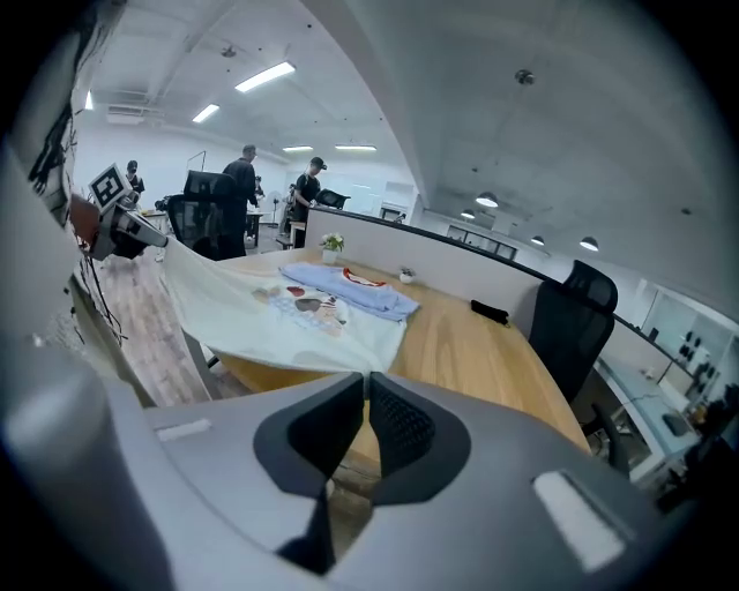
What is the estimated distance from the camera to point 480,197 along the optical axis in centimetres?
327.8

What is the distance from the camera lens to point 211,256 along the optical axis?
2.677ft

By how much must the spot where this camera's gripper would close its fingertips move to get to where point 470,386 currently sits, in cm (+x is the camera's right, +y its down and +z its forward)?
(21.0, 14.5, 19.5)

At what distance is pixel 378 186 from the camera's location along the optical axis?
4.810m

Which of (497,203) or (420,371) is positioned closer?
(420,371)

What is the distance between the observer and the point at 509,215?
197.88 inches

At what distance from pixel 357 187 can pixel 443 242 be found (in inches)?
204.03

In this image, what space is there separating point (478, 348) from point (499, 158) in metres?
4.928

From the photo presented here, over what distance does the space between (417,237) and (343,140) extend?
5564mm

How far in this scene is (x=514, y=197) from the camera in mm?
4234

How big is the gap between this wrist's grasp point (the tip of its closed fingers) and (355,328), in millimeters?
293

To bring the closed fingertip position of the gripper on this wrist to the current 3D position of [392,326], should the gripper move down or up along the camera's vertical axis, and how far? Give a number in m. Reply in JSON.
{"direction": "down", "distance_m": 0.042}

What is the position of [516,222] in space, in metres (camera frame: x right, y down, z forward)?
(5.240, -2.409, 4.990)

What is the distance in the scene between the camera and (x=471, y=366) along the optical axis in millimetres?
360

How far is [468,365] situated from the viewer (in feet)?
1.188

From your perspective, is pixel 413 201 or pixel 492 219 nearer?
pixel 413 201

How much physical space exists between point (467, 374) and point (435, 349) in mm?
94

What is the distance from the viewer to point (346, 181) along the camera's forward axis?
5.000m

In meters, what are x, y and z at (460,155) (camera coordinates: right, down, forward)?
(2.286, -3.433, 3.547)

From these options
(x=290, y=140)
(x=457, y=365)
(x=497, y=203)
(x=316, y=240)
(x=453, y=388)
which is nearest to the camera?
(x=453, y=388)

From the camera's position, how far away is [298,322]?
0.363 metres

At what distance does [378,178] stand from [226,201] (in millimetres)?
4897

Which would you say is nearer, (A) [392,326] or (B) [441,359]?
(B) [441,359]

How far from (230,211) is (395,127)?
1956 mm

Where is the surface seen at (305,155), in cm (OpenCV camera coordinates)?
(-217.8, -446.8, 480.0)

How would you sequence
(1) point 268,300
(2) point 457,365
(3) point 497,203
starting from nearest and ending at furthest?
(2) point 457,365 < (1) point 268,300 < (3) point 497,203

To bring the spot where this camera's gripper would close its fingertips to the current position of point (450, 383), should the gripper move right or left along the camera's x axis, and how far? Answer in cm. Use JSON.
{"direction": "right", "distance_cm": 16.4}
